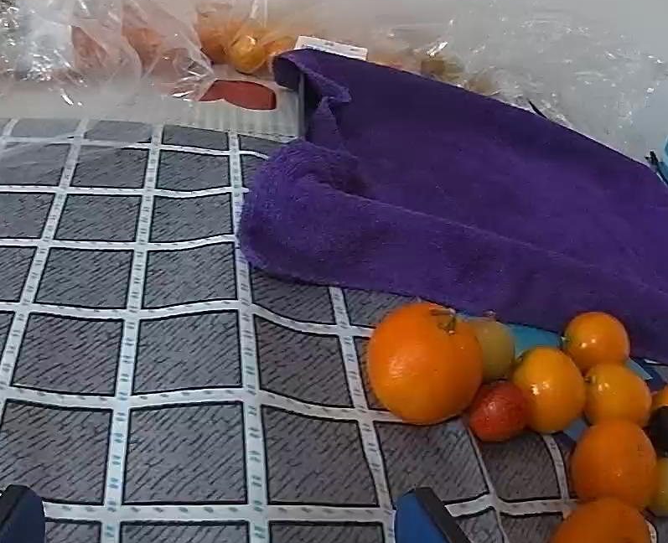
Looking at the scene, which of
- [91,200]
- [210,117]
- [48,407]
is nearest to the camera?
[48,407]

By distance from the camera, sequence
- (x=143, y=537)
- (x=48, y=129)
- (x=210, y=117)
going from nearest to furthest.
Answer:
(x=143, y=537) < (x=48, y=129) < (x=210, y=117)

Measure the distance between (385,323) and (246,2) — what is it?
13.11 inches

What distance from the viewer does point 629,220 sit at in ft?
1.25

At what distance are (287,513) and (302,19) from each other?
1.276ft

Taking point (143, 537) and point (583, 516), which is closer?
point (143, 537)

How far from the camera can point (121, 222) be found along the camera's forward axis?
216 millimetres

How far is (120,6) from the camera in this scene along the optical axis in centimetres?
30.1

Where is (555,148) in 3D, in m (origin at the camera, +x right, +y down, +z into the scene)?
(0.188, -0.106, 0.397)

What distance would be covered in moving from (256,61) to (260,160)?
165 millimetres

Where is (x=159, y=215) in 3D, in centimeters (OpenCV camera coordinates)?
(-7.8, -2.7, 22.5)

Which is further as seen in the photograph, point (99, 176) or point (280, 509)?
point (99, 176)

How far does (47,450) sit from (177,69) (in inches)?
8.83

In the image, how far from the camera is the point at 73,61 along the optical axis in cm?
27.2

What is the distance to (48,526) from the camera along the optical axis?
11.3 cm

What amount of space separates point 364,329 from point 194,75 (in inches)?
6.64

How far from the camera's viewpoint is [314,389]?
0.18m

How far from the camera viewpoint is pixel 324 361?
18.9 centimetres

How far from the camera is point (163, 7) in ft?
1.08

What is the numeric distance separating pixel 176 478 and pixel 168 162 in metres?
0.17

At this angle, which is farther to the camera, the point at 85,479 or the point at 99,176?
the point at 99,176

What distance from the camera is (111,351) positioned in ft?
0.54

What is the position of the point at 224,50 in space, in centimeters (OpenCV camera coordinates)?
(-8.2, -18.8, 39.9)
